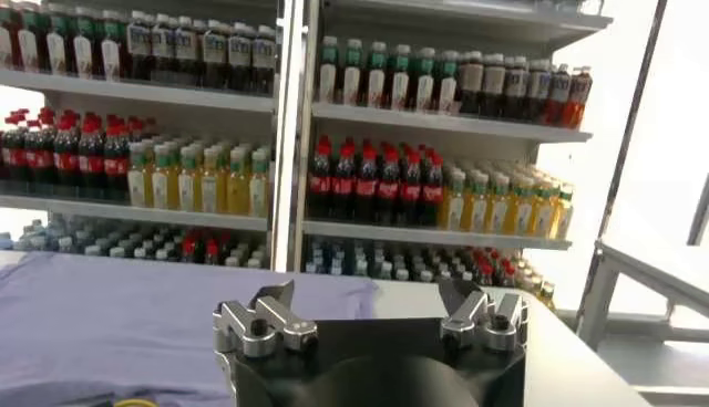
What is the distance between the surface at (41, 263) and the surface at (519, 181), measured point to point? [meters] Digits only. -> 0.877
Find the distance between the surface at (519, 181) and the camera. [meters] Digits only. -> 0.839
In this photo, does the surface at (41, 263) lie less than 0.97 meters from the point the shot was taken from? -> Yes
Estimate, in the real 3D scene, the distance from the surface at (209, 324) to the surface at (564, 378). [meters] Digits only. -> 0.385
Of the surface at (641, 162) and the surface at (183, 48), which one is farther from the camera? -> surface at (641, 162)
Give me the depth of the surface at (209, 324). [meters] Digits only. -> 0.407
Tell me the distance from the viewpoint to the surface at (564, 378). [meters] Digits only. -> 0.380
